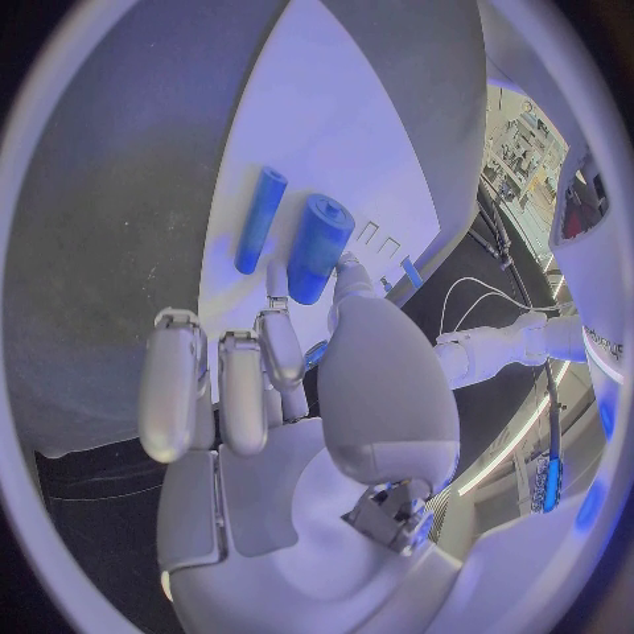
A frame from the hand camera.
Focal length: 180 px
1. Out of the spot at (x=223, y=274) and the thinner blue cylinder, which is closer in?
the thinner blue cylinder
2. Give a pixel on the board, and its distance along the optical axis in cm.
(x=344, y=120), 7.7 cm
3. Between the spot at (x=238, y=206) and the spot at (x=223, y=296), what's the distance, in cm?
6.1 cm
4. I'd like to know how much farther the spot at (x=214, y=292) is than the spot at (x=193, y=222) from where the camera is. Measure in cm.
3.9 cm
